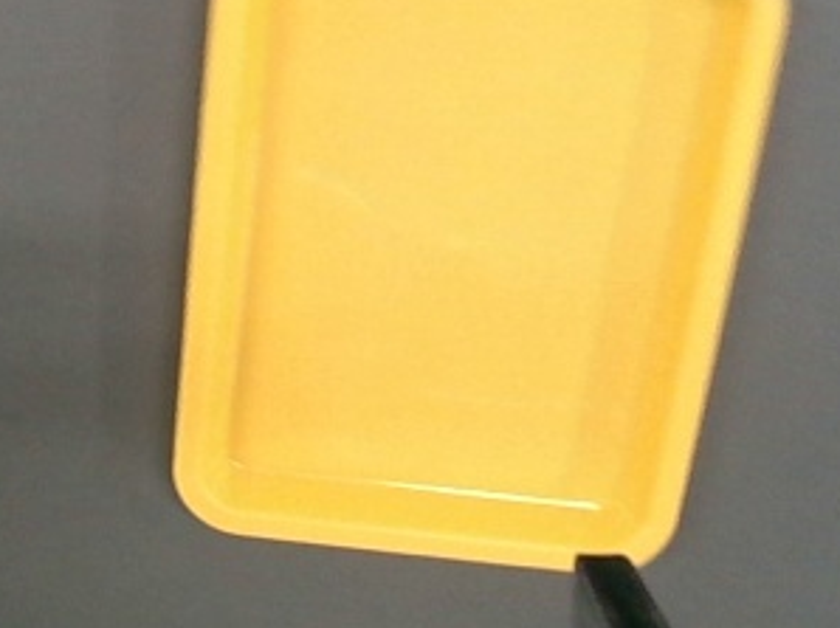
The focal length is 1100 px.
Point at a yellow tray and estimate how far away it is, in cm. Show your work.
Position in the image: (486, 119)
Edge pixels: (194, 201), (732, 265)
Span in pixels = √((732 − 194)² + (265 − 201)²) = 542 px
Real span ≈ 26.7 cm
Depth = focal length × real span / span in pixels = 1100 × 26.7 / 542 = 54.2 cm
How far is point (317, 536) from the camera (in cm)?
58.6
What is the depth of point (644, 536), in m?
0.576
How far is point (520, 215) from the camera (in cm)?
55.8
